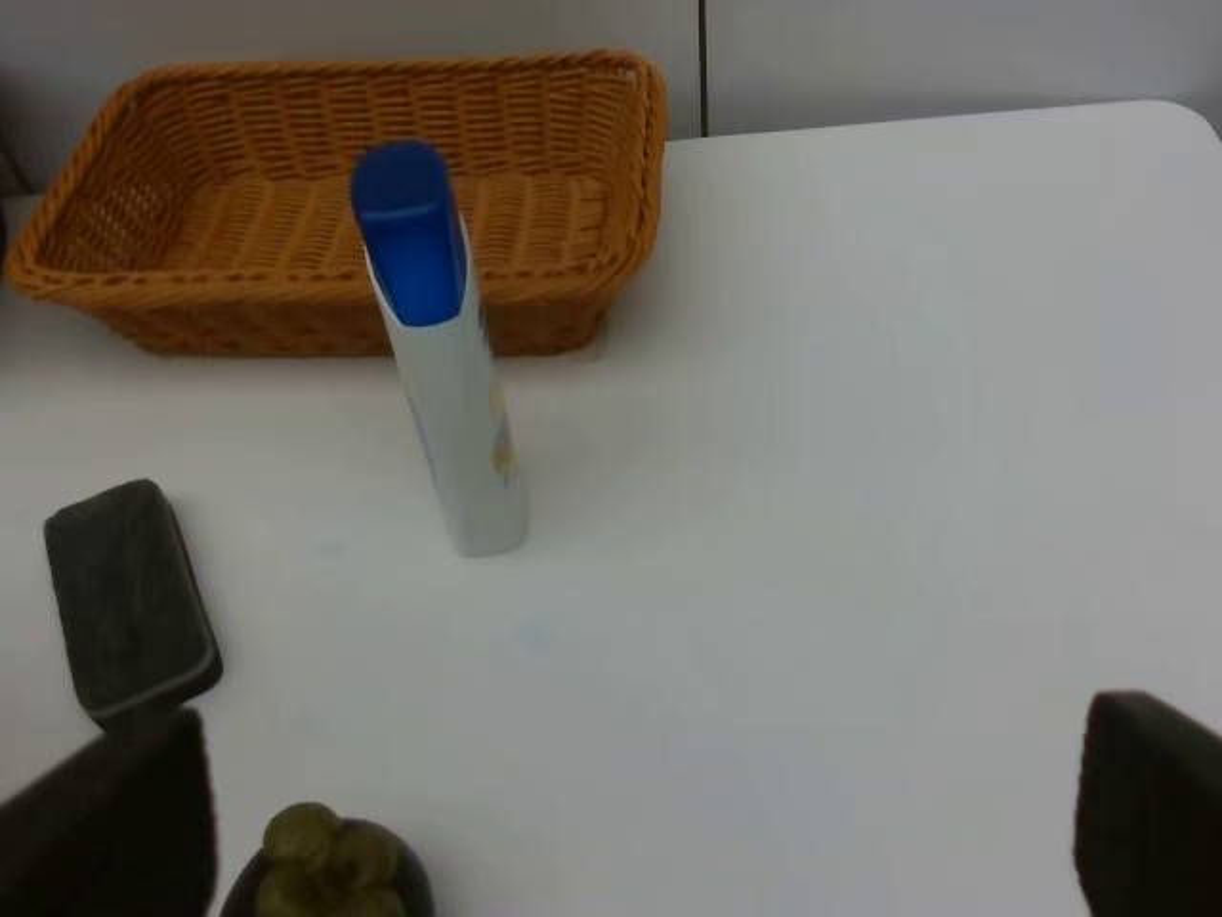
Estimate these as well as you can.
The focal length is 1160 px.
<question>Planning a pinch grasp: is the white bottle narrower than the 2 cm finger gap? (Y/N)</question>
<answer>N.</answer>
